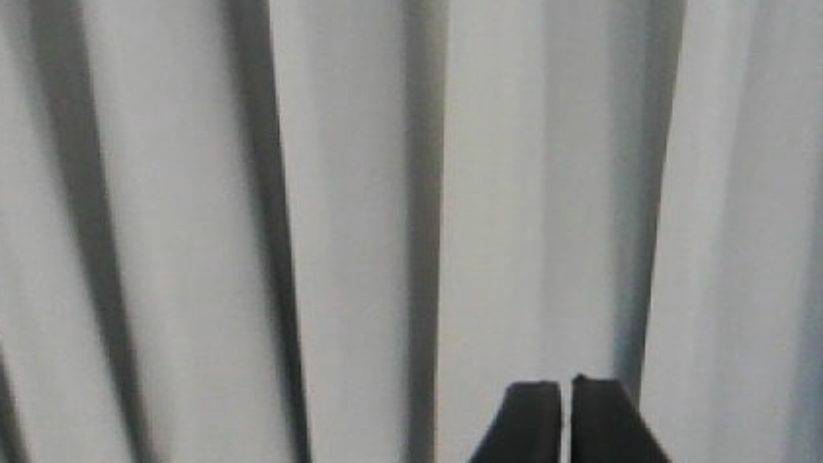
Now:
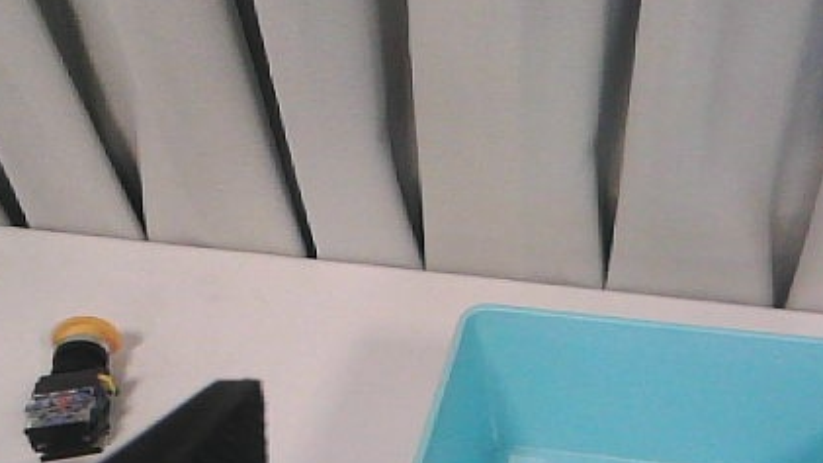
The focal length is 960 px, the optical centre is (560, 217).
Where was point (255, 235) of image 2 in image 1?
out of view
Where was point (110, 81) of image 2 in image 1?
[156, 400]
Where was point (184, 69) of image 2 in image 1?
[229, 390]
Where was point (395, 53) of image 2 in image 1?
[424, 379]
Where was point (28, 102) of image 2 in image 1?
[77, 418]
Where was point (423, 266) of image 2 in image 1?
out of view
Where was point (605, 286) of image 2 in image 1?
out of view
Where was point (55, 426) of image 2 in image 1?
out of view
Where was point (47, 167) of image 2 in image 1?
out of view
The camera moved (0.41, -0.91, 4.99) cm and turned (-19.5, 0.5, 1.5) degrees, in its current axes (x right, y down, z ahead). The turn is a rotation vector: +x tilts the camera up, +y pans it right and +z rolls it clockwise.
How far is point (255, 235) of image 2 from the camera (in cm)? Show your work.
Match in image 1: out of view, so can't triangulate
Depth by eye ≈ 67.6 cm
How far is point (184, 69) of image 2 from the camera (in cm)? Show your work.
Match in image 1: (229, 390)
Lens distortion: small
Corrected for the turn = (229, 390) rotated by (19.5, -0.5, -1.5) degrees = (221, 69)
Parallax in x = 221 − 184 = 37 px
Pixels from centre = 221 − 560 = -339 px
Depth = (focal length × move right − pixels from centre × move ahead) ÷ parallax = (960 × 0.41 − (-339) × 4.99) ÷ 37 = (393.6 − (-1691.61)) ÷ 37 = 2085.21 ÷ 37 = 56.4 cm
